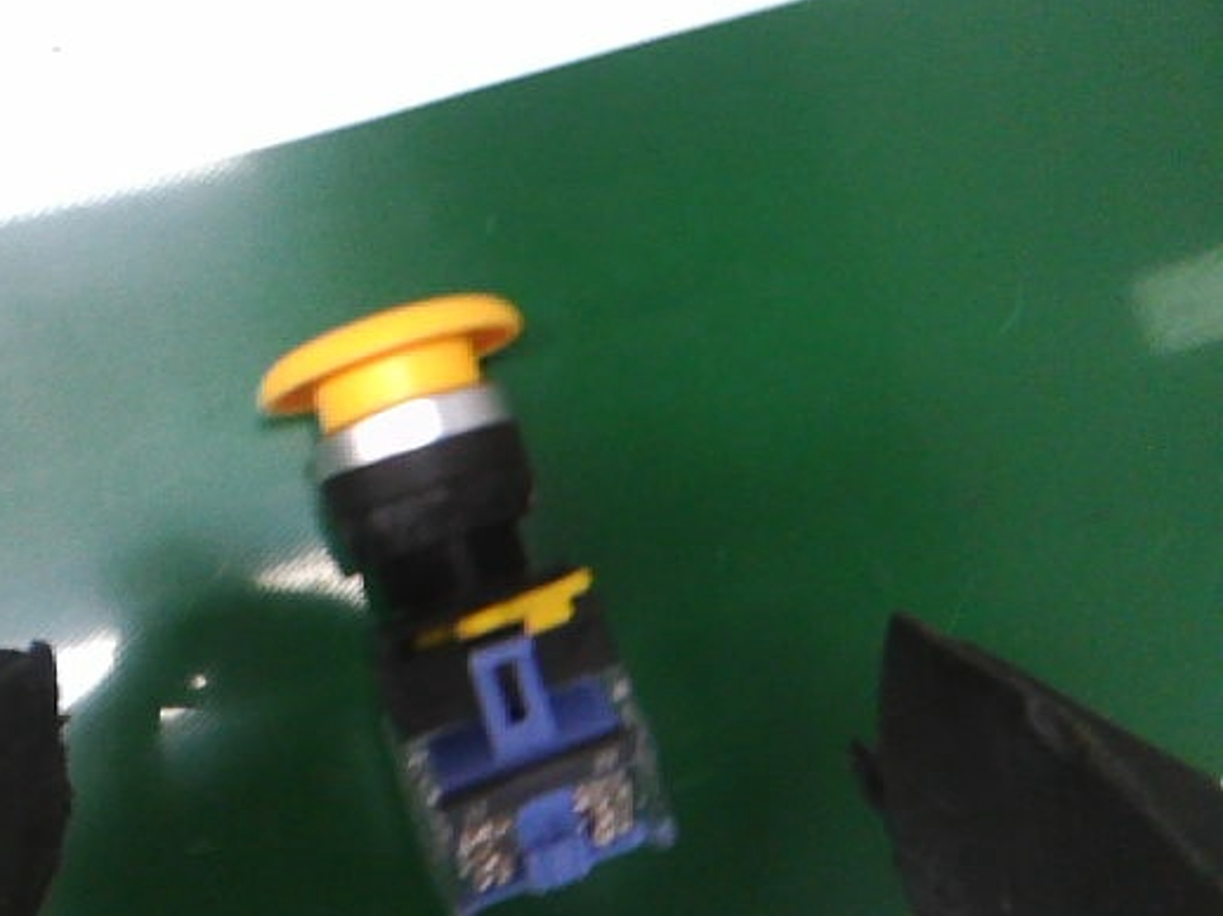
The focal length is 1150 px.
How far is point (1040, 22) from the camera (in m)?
0.21
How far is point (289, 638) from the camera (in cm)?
18.0
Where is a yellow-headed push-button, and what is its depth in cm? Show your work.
Position in the image: (407, 352)
Endpoints: (260, 404), (519, 315)
Size in pixels = sqrt((519 - 260)^2 + (404 - 315)^2) = 274 px
True size ≈ 4.0 cm
Depth = focal length * true size / size in pixels = 1150 * 4.0 / 274 = 16.8 cm
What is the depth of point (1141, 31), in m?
0.21
